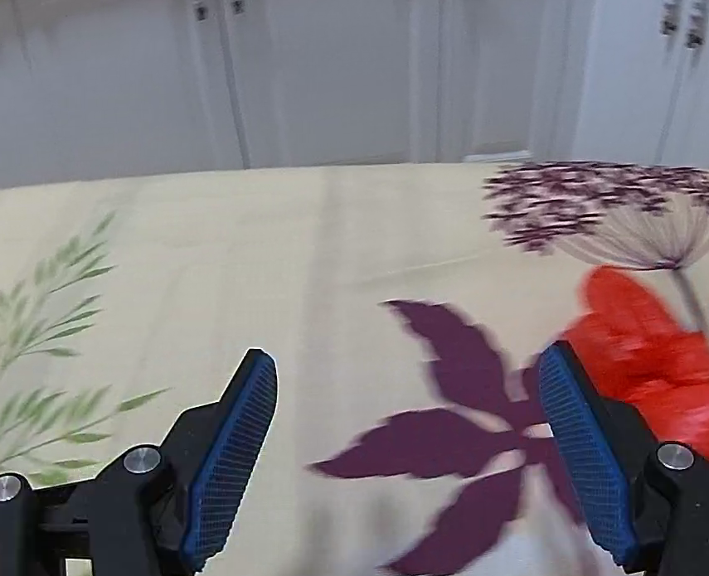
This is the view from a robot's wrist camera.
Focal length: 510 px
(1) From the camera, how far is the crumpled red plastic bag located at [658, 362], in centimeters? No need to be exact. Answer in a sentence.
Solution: The crumpled red plastic bag located at [658, 362] has a depth from the camera of 14 centimeters.
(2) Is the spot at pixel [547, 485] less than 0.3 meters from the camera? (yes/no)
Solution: yes
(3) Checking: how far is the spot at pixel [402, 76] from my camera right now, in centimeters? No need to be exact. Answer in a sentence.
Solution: The camera is separated from the spot at pixel [402, 76] by 98 centimeters.
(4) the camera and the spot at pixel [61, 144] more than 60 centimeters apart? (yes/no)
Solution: yes
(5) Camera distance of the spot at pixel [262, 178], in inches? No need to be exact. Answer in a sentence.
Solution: The camera sees the spot at pixel [262, 178] at a depth of 12 inches.
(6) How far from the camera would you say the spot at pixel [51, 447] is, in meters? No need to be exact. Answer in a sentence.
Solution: The estimated depth of the spot at pixel [51, 447] from the camera is 0.18 meters.
